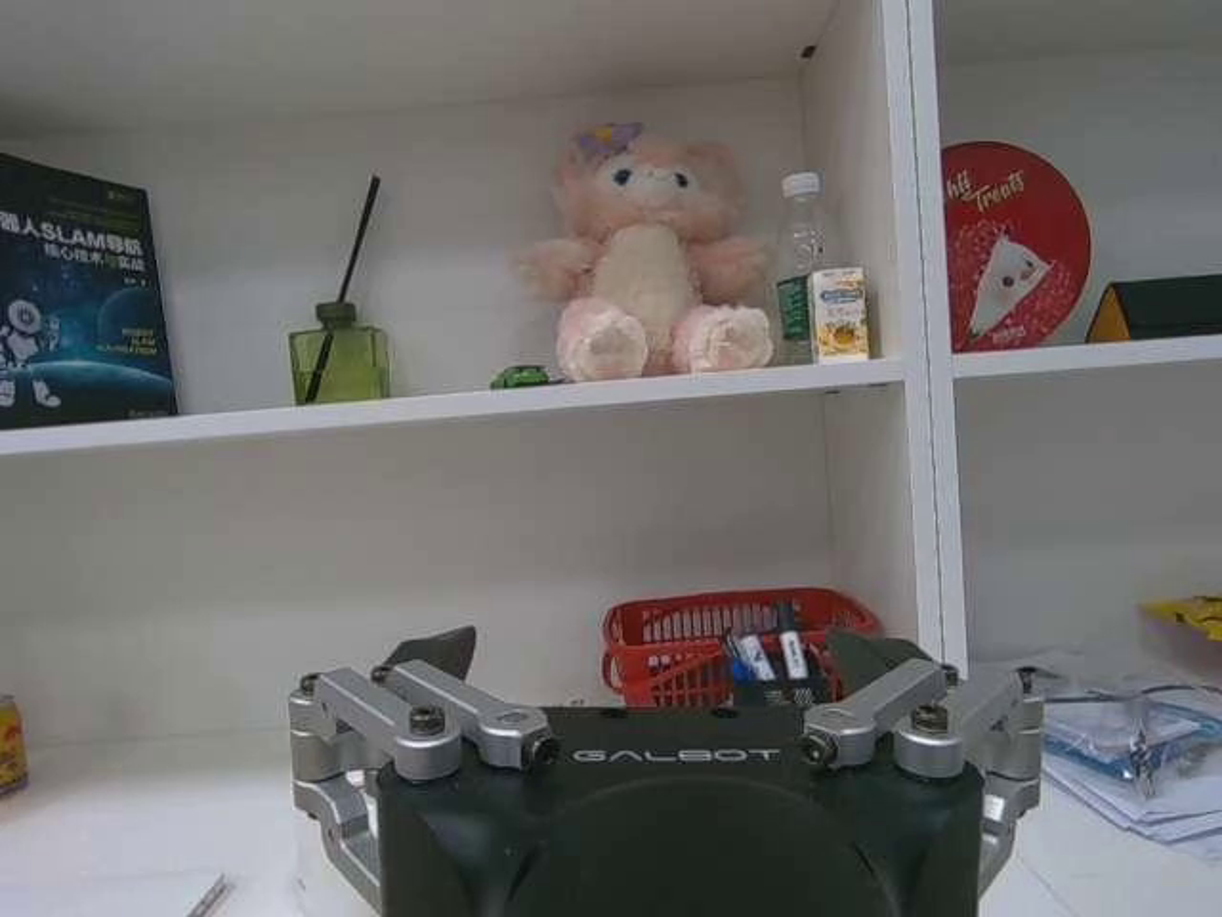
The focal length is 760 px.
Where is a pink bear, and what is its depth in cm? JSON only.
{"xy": [652, 277], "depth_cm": 69.1}
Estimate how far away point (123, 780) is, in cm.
73.5
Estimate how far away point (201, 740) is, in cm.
82.4
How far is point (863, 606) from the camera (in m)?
0.73
